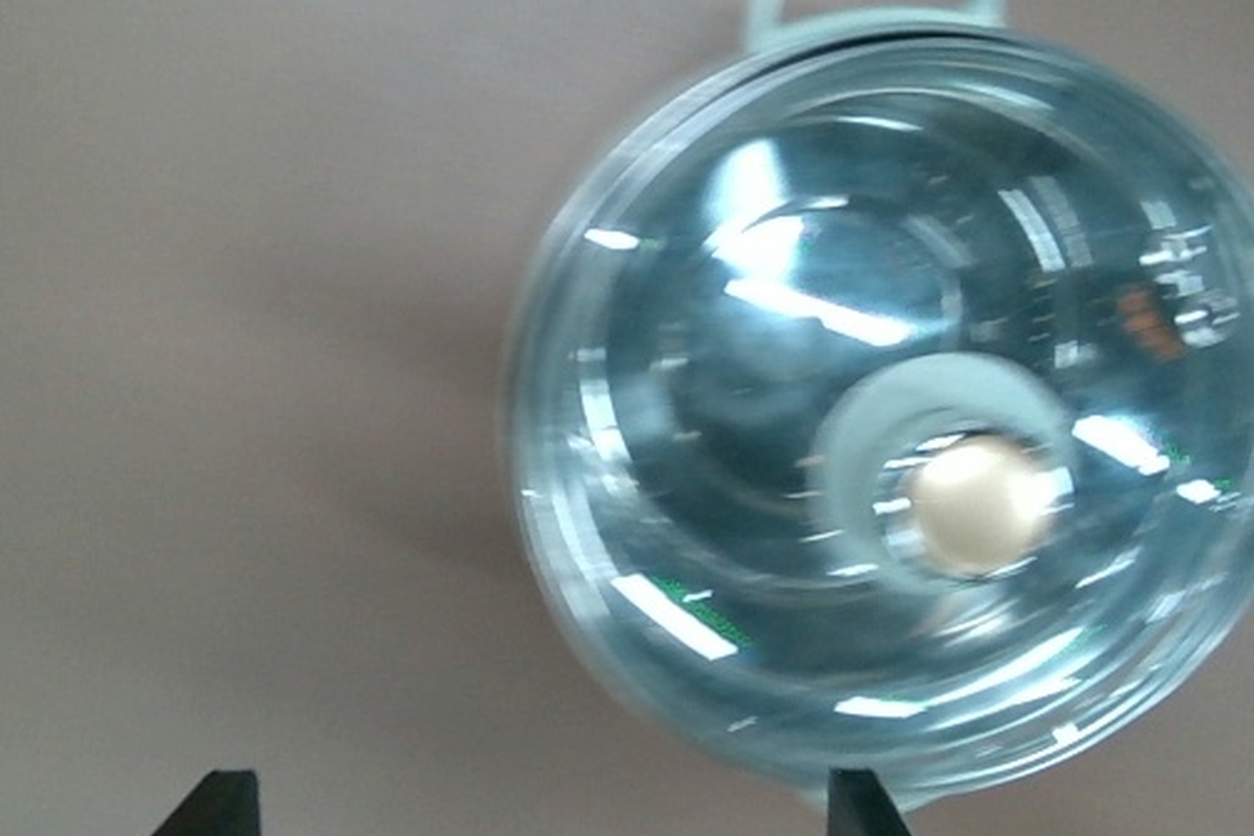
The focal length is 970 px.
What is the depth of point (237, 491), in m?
0.44
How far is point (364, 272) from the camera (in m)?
0.42
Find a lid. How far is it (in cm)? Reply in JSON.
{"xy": [750, 391], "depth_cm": 39.4}
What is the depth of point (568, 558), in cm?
31.5
